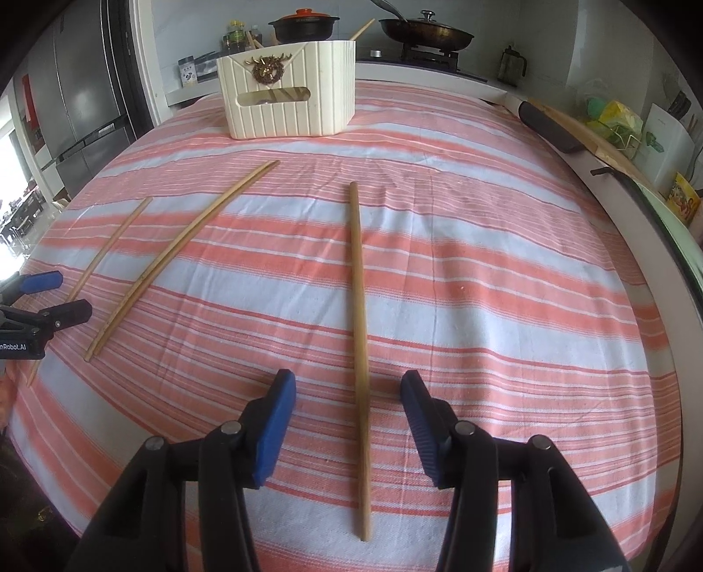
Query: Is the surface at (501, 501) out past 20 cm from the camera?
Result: No.
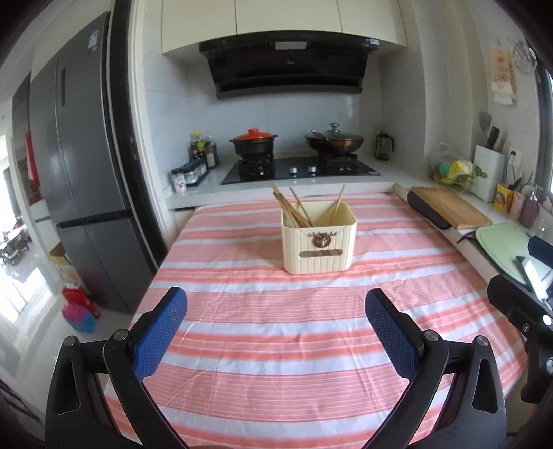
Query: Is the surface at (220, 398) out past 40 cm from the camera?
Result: No.
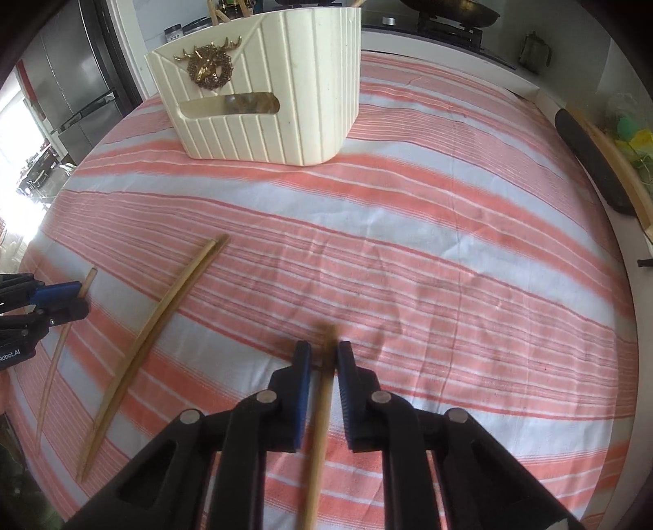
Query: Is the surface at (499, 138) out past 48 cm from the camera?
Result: No.
